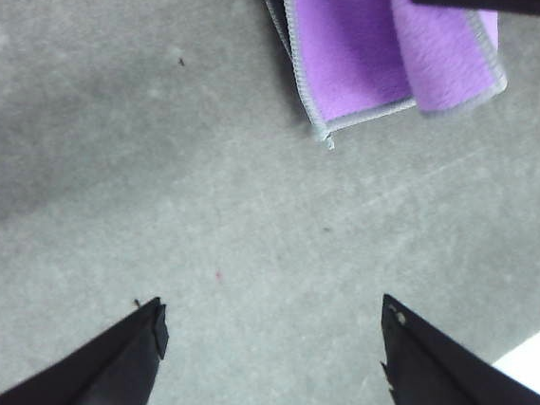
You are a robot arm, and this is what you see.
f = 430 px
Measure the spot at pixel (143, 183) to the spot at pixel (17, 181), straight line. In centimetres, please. It comes to 5.6 cm.
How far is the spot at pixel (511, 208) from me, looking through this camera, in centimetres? Roughly 30.2 cm from the viewpoint.
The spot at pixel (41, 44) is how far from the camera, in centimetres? About 20.1 cm from the camera.
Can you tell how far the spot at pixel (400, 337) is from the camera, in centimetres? Roughly 10.6 cm from the viewpoint.
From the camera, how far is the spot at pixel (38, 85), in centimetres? It's about 20.2 cm away.
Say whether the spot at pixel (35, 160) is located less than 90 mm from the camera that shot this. No
